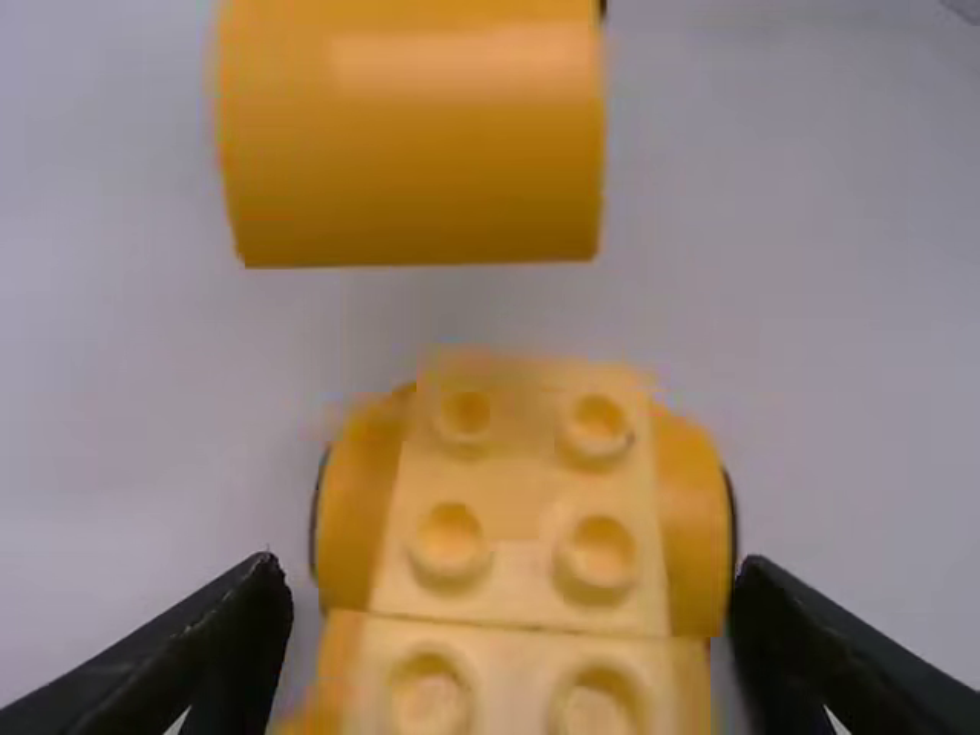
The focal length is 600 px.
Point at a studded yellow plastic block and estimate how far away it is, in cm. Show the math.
Position in the image: (522, 527)
Edge pixels: (395, 480), (656, 505)
Apparent span = √((656 - 395)² + (505 - 480)²) = 262 px
Actual span ≈ 3.1 cm
Depth = focal length · actual span / apparent span = 600 · 3.1 / 262 = 7.1 cm
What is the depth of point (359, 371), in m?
0.136
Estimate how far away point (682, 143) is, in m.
0.203
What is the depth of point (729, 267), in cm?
16.2
